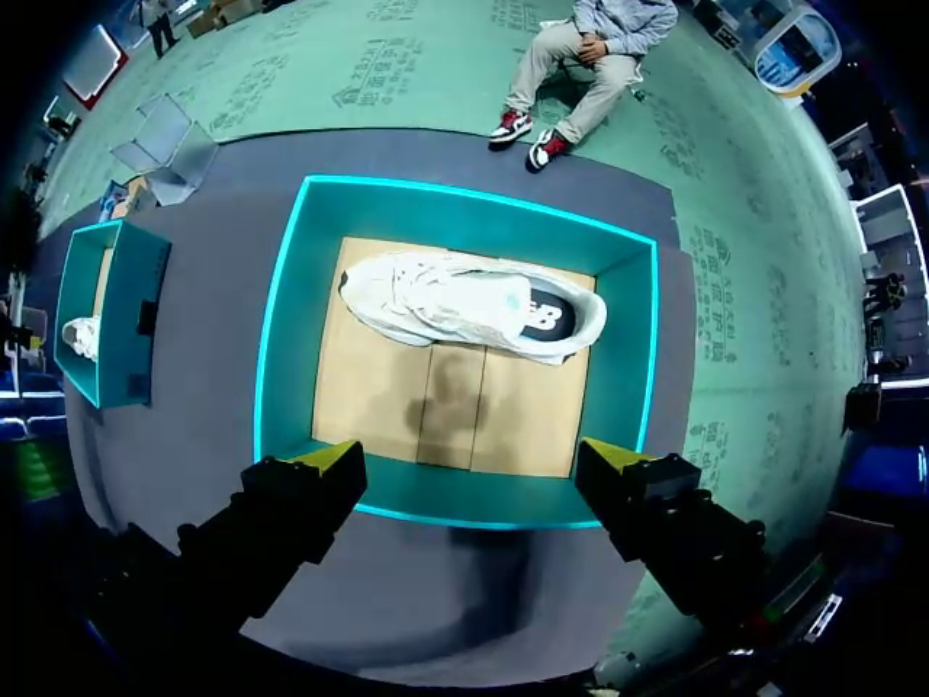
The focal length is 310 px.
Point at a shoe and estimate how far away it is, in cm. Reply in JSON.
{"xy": [472, 305], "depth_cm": 29.6}
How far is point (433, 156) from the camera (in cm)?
122.6
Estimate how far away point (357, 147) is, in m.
1.192
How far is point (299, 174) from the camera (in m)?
1.147
